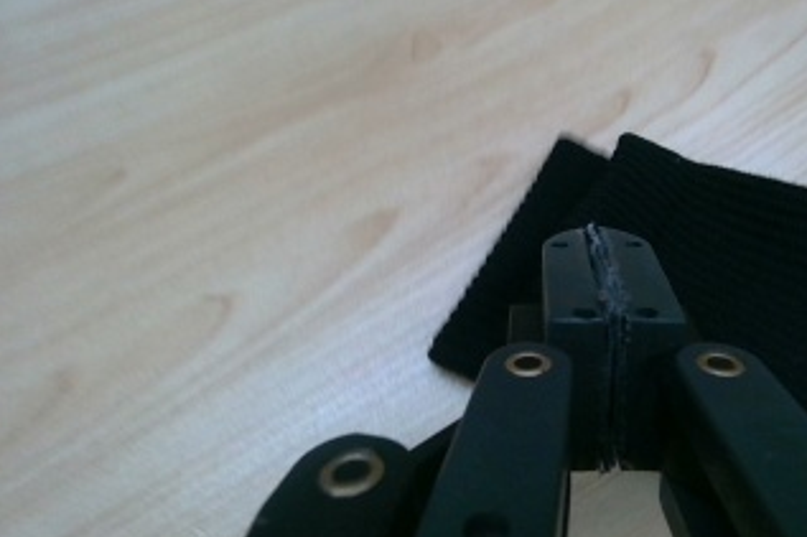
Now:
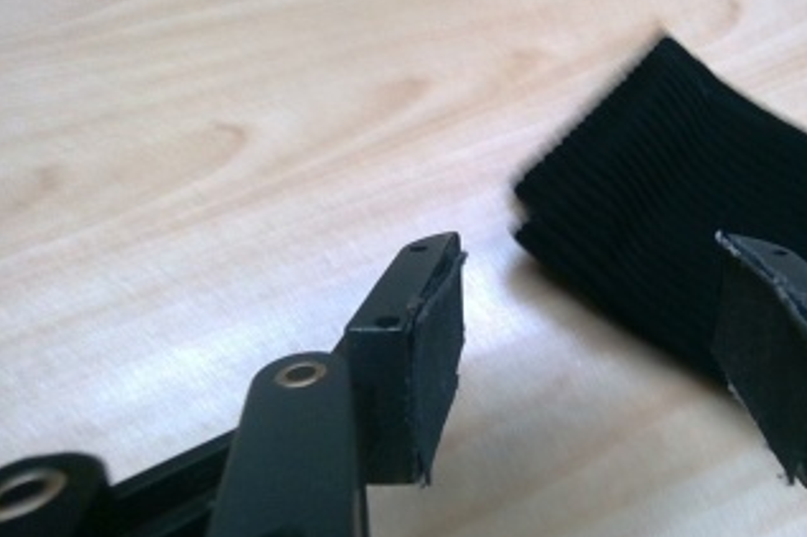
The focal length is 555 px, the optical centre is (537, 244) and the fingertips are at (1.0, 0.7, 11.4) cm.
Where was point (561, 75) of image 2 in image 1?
[527, 174]
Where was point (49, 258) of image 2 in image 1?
[70, 463]
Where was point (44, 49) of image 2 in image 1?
[55, 250]
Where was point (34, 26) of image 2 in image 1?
[47, 229]
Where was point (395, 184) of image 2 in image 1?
[372, 329]
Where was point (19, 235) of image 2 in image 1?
[44, 444]
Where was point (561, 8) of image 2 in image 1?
[522, 100]
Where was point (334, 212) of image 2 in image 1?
[316, 370]
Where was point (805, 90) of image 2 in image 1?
[793, 134]
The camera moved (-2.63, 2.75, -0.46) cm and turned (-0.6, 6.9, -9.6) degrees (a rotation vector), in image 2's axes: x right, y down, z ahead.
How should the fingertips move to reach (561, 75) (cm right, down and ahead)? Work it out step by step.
Match in image 1: (527, 174)
Lens distortion: small
Without the rotation = (527, 174) rotated by (0.6, -6.9, 9.6) degrees = (472, 161)
Disparity in x = 472 - 561 = -89 px
Pixels from centre = 472 - 537 = -65 px
Depth = (focal length * move right - pixels from centre * move ahead) / disparity = (555 * (-2.63) - (-65) * (-0.46)) / (-89) = (-1459.65 - 29.9) / (-89) = -1489.55 / (-89) = 16.7 cm
Right of the camera = (x - centre x) * depth / focal length = (561 - 537) * 16.7 / 555 = 0.7 cm
Down from the camera = (y - centre y) * depth / focal length = (75 - 244) * 16.7 / 555 = -5.1 cm
Offset = (right, down, depth) - fingertips = (0.7, -5.1, 16.7) - (1.0, 0.7, 11.4) = (-0.3, -5.8, 5.3) cm
Would closing now pinch that exact spot? no
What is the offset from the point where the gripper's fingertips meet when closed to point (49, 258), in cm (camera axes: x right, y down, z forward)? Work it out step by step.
Match in image 1: (70, 463)
Lens distortion: small
Without the rotation = (70, 463) rotated by (0.6, -6.9, 9.6) degrees = (-91, 387)
Disparity in x = -91 - 49 = -140 px
Pixels from centre = -91 - 537 = -628 px
Depth = (focal length * move right - pixels from centre * move ahead) / disparity = (555 * (-2.63) - (-628) * (-0.46)) / (-140) = (-1459.65 - 288.88) / (-140) = -1748.53 / (-140) = 12.5 cm
Right of the camera = (x - centre x) * depth / focal length = (49 - 537) * 12.5 / 555 = -11.0 cm
Down from the camera = (y - centre y) * depth / focal length = (258 - 244) * 12.5 / 555 = 0.3 cm
Offset = (right, down, depth) - fingertips = (-11.0, 0.3, 12.5) - (1.0, 0.7, 11.4) = (-12.0, -0.4, 1.1) cm
Would closing now pinch that exact spot? no
